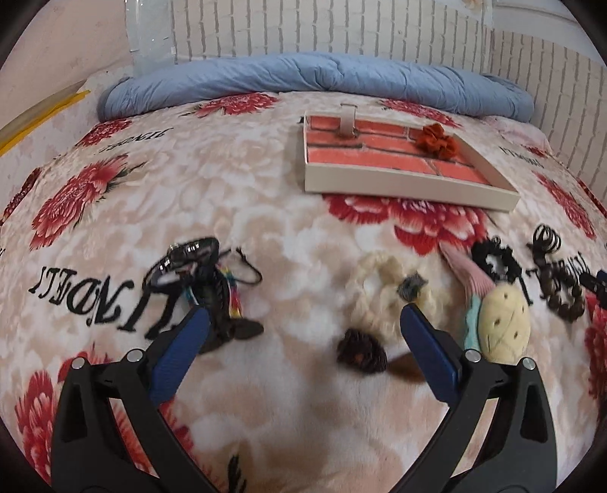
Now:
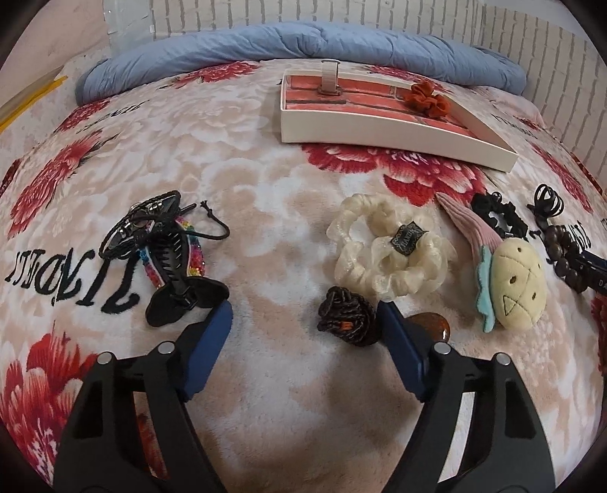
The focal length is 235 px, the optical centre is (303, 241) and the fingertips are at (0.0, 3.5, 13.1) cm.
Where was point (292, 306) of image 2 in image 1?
[315, 342]
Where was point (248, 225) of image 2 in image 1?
[277, 271]
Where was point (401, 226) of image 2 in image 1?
[406, 278]
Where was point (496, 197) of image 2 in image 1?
[494, 242]
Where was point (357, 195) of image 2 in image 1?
[370, 253]
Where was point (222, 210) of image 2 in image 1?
[254, 256]
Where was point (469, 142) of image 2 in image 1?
[474, 189]
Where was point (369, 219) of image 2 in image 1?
[380, 270]
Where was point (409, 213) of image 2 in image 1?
[414, 264]
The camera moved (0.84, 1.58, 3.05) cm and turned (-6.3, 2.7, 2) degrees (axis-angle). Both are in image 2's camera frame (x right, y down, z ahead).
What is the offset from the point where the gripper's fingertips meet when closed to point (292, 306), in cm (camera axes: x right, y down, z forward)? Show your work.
In image 1: (315, 342)
Lens distortion: too large to triangulate
Depth: about 12.1 cm
Right of the camera: about -0.6 cm
Down from the camera: about 3.5 cm
Offset = (right, down, depth) - fingertips = (-0.6, 3.5, 12.1) - (0.0, 3.5, 13.1) = (-0.6, 0.0, -1.0) cm
Between the fingers? yes
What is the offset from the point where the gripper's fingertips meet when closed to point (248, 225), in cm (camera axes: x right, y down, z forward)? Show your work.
In image 1: (277, 271)
Lens distortion: too large to triangulate
Depth: about 15.5 cm
Right of the camera = (x - centre x) * depth / focal length = (248 - 303) * 15.5 / 235 = -3.6 cm
Down from the camera = (y - centre y) * depth / focal length = (225 - 241) * 15.5 / 235 = -1.1 cm
Offset = (right, down, depth) - fingertips = (-3.6, -1.1, 15.5) - (0.0, 3.5, 13.1) = (-3.6, -4.6, 2.4) cm
Between the fingers? no
